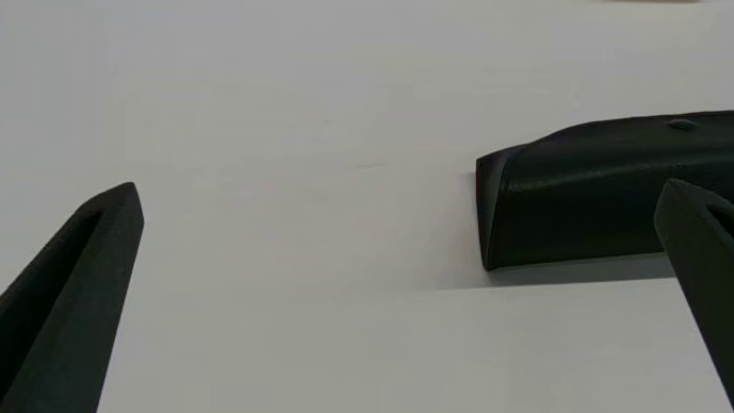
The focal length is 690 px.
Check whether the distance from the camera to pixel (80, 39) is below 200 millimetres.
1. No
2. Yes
1. No

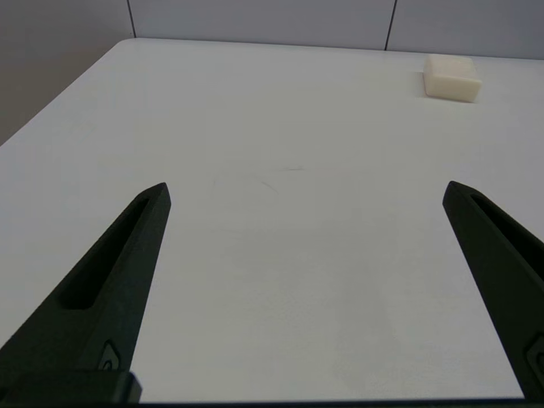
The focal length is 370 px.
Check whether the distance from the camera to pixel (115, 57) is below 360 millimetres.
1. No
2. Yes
1. No

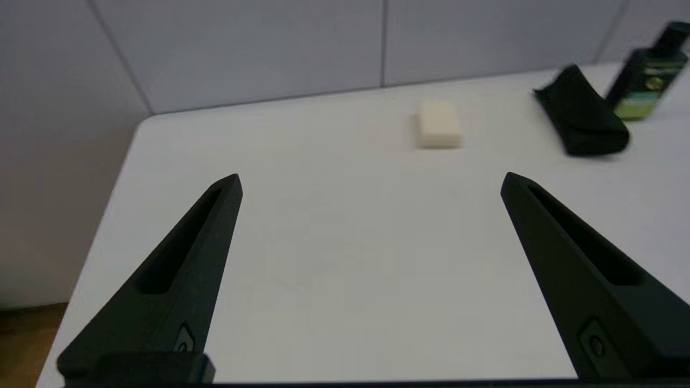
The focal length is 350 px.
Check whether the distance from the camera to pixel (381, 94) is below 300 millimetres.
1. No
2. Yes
1. No

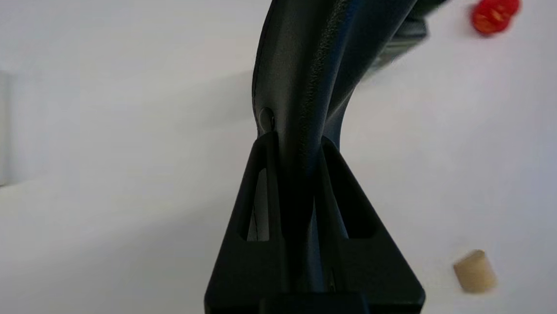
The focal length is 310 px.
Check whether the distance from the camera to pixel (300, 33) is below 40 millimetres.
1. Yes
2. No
2. No

